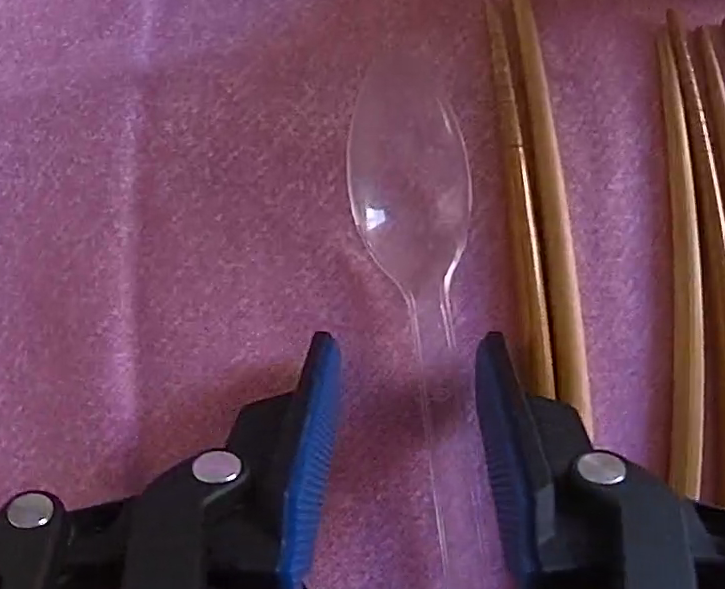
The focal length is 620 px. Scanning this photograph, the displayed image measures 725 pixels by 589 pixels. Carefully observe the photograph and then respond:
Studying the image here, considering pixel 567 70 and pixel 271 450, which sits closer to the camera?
pixel 271 450

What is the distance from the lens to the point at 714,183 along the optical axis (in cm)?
13.4

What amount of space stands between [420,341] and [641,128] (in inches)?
3.05

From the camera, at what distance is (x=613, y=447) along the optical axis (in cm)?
13.1

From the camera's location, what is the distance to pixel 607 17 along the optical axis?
0.14m

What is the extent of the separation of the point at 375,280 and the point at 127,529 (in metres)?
0.08

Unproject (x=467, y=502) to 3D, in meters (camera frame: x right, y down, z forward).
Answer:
(0.022, 0.047, 0.131)

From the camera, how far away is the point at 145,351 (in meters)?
0.14

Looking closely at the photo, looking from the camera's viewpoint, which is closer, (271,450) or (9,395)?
(271,450)

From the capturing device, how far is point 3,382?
137 millimetres

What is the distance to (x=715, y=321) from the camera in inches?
5.20

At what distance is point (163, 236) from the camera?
0.14 metres

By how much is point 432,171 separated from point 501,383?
60 millimetres

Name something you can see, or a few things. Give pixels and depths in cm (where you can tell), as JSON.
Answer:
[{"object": "purple tablecloth", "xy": [61, 68], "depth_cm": 14.7}, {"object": "clear plastic spoon", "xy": [405, 187]}]

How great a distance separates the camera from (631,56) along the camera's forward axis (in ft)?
0.47

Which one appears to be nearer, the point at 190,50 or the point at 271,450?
the point at 271,450

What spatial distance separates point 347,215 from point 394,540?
0.245ft

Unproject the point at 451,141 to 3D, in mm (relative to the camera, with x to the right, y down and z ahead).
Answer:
(21, -36, 141)
